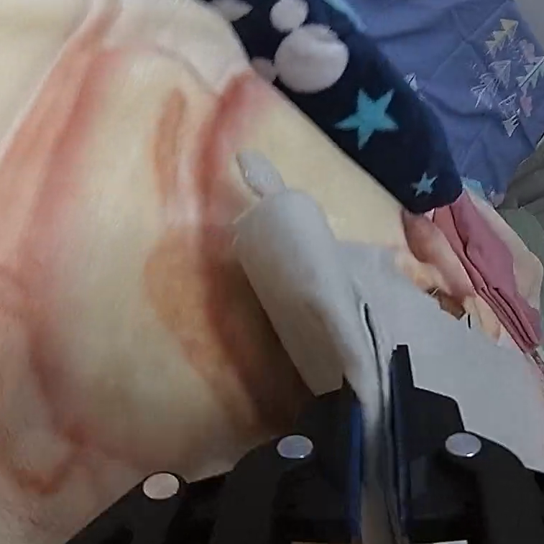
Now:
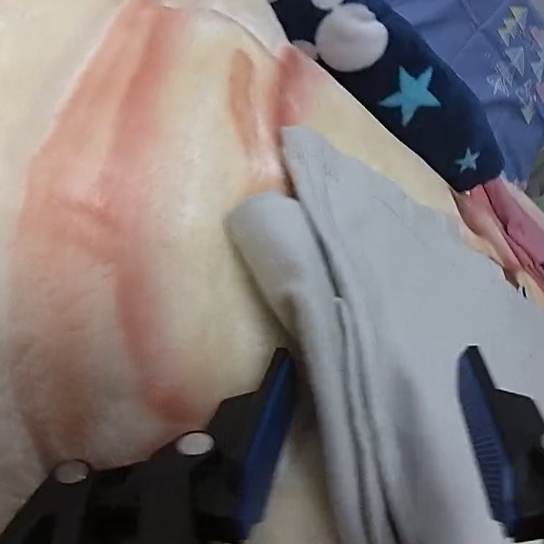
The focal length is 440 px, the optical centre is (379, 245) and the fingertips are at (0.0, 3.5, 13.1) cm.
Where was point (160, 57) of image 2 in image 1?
[89, 107]
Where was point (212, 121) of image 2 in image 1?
[131, 172]
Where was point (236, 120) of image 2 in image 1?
[157, 168]
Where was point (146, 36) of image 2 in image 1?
[79, 85]
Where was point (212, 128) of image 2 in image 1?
[130, 180]
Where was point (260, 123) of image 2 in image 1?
[183, 167]
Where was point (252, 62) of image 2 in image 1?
[187, 101]
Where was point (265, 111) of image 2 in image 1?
[191, 153]
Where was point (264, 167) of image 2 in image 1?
[181, 215]
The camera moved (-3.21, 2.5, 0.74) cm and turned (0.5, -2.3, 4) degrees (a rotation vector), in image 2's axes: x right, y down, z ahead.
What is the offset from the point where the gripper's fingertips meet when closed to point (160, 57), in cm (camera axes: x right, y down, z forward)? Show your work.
In image 1: (89, 107)
Lens distortion: too large to triangulate
Depth by eye: about 14.0 cm
Right of the camera: about -8.2 cm
Down from the camera: about -7.1 cm
Offset = (right, down, depth) - fingertips = (-8.2, -7.1, 14.0) - (0.0, 3.5, 13.1) = (-8.2, -10.6, 0.9) cm
Between the fingers? no
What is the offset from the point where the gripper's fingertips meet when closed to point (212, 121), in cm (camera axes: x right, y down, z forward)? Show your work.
In image 1: (131, 172)
Lens distortion: large, but it mostly cancels out here
With the camera's turn undone = (131, 172) rotated by (-0.5, 2.3, -4) degrees = (150, 194)
Parallax in y = 194 - 121 = 73 px
Pixels from centre = 194 - 245 = -51 px
Depth = (focal length * move down - pixels from centre * move ahead) / parallax = (440 * 2.5 - (-51) * 0.74) / 73 = (1100 - (-37.74)) / 73 = 1137.74 / 73 = 15.6 cm
Right of the camera: about -6.4 cm
Down from the camera: about -4.8 cm
Offset = (right, down, depth) - fingertips = (-6.4, -4.8, 15.6) - (0.0, 3.5, 13.1) = (-6.4, -8.3, 2.5) cm
Between the fingers? no
